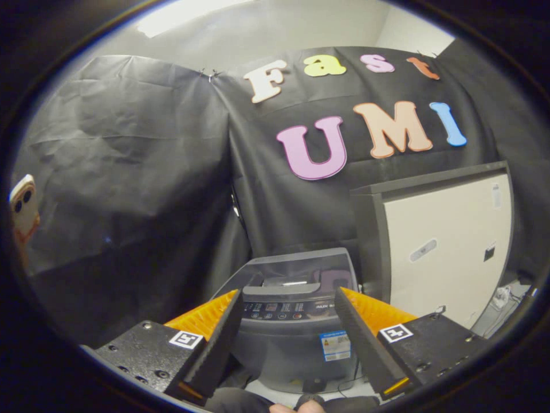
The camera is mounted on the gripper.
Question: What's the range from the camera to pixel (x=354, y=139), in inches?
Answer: 22.8 inches

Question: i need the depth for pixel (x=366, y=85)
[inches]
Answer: 21.1 inches

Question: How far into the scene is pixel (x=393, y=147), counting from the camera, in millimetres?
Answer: 538 millimetres

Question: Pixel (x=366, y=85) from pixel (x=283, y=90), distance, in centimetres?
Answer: 34.1 centimetres

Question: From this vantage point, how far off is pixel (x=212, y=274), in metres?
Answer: 0.596 metres

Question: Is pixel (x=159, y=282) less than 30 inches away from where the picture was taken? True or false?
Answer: True

